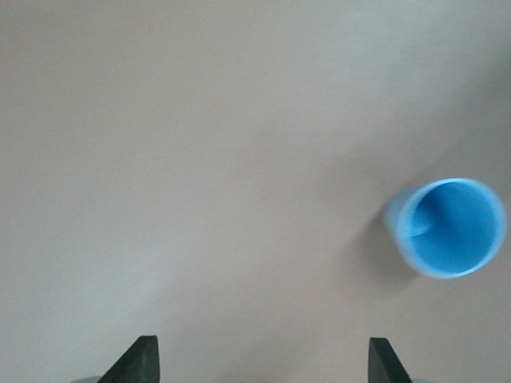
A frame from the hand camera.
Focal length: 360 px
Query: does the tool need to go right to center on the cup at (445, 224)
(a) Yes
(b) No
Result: (a) Yes
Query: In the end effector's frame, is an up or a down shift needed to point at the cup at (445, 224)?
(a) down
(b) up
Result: (b) up
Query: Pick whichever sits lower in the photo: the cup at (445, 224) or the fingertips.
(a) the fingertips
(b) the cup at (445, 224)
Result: (a) the fingertips
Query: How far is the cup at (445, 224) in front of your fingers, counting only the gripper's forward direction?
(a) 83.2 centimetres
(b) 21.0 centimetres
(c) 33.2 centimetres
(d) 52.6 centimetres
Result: (b) 21.0 centimetres
